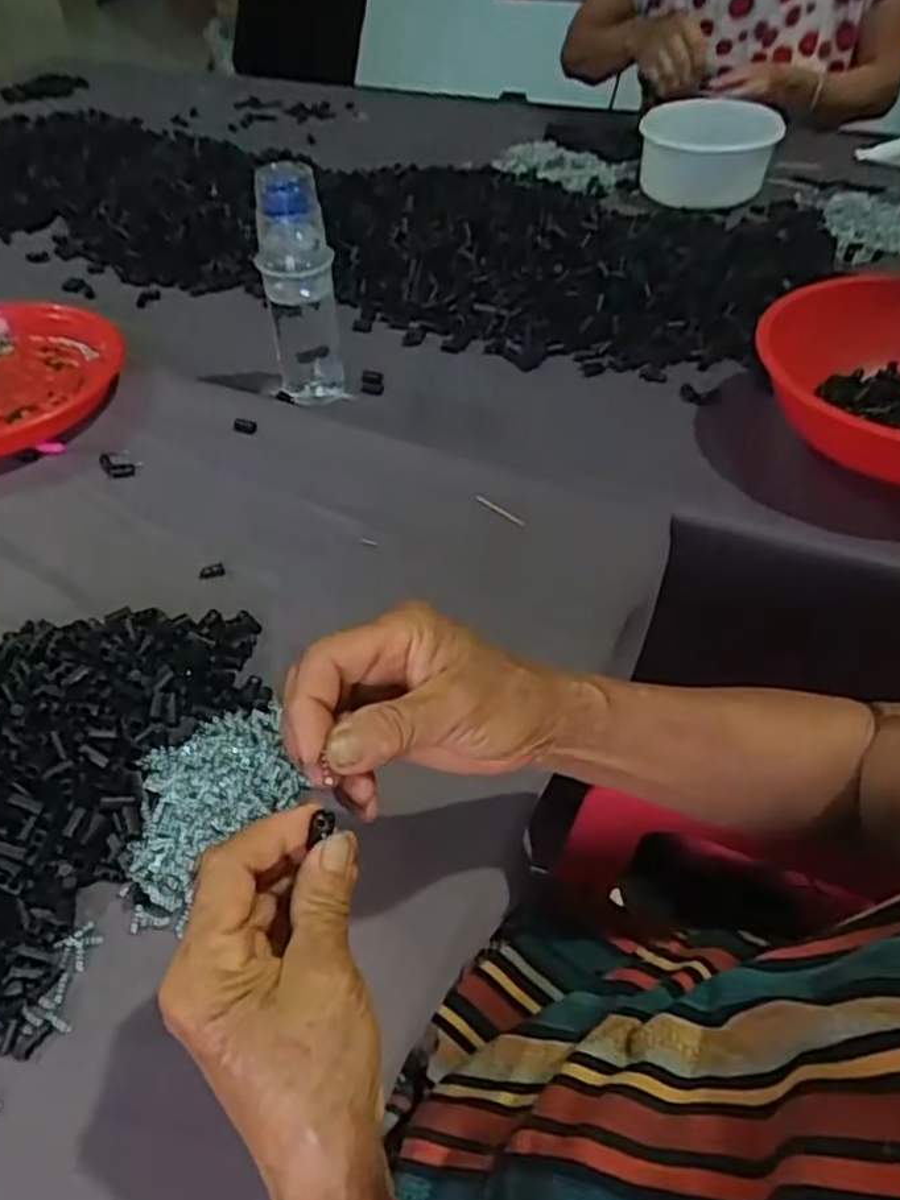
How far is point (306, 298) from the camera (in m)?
0.644
